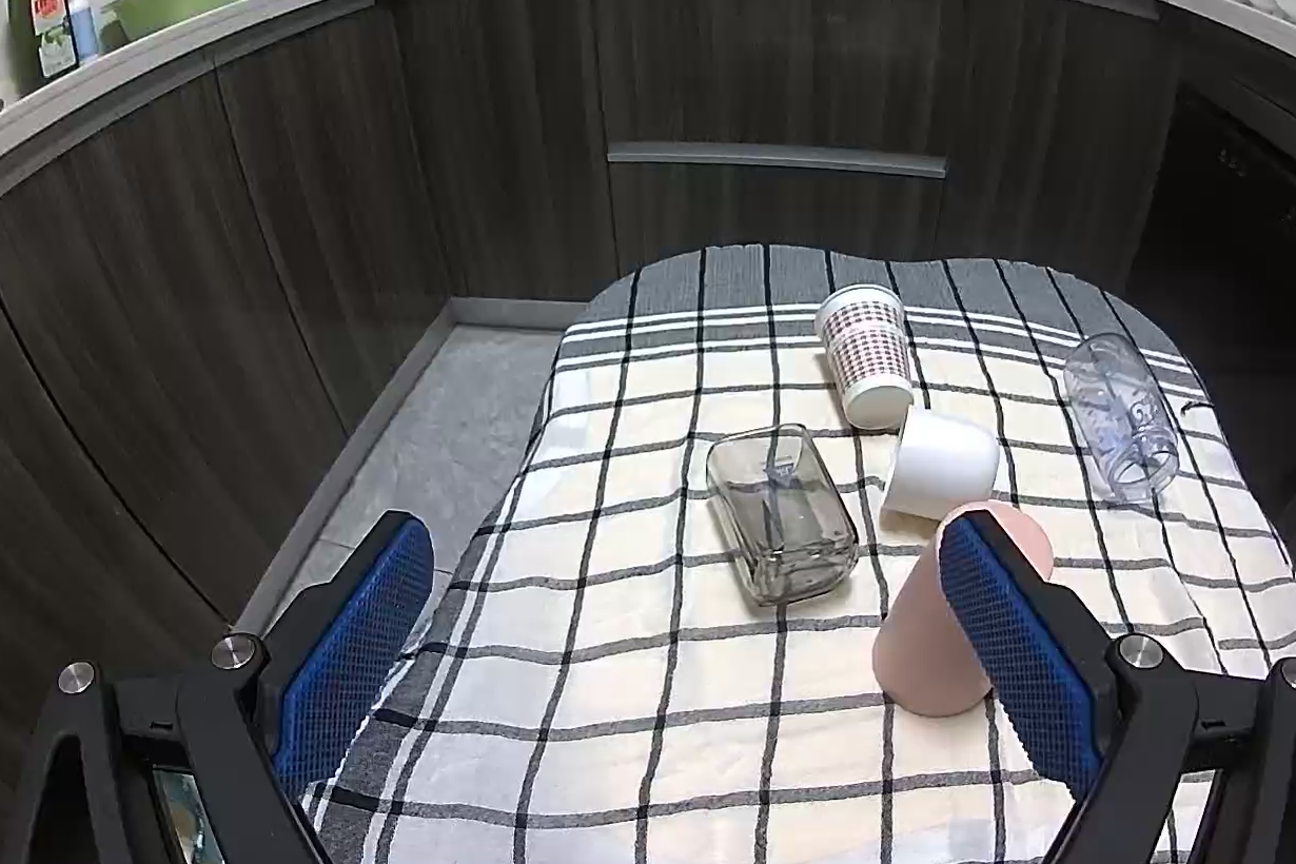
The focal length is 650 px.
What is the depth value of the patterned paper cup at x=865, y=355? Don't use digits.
Four hundred forty-six millimetres.
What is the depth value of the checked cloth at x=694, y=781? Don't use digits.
Two hundred sixty-one millimetres.
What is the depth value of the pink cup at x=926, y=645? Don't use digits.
Two hundred sixty millimetres.
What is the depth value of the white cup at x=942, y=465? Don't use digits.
Three hundred fifty-five millimetres.
